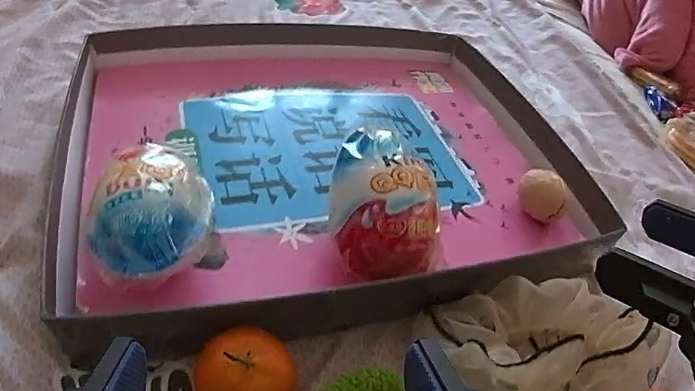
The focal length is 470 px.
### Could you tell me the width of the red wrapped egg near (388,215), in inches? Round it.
2

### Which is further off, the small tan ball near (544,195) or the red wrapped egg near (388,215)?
small tan ball

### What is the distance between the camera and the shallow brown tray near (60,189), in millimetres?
201

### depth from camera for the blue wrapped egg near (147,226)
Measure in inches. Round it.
7

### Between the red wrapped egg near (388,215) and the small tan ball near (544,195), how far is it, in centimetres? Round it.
12

